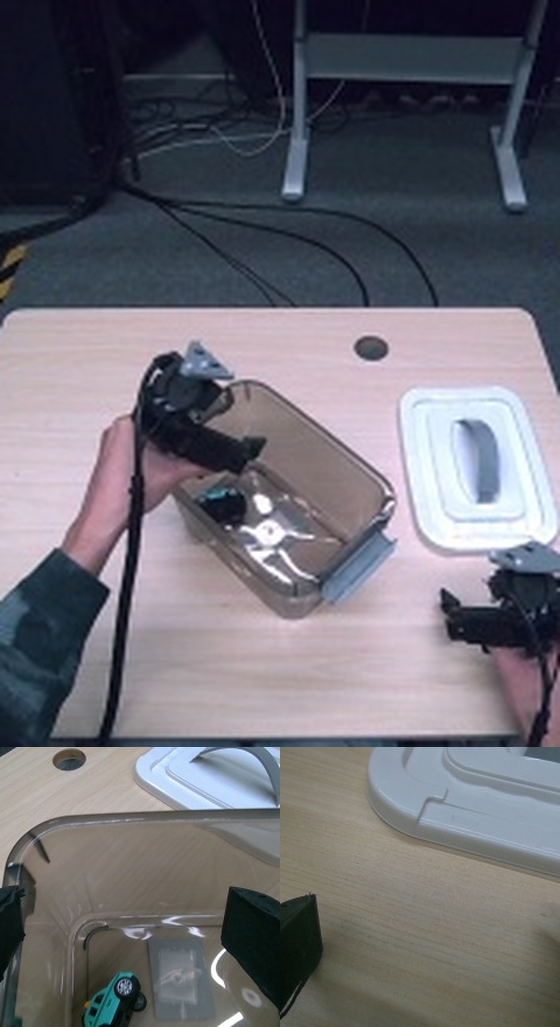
### Next: pixel [99, 999] or pixel [269, 973], which is closer to the camera?
Pixel [269, 973] is in front.

### How far is the car near [116, 1005] from where the picture was taken?
Approximately 18.4 centimetres.

### Can you tell how far pixel [202, 773] is from the camera?
Somewhere near 35.7 centimetres.

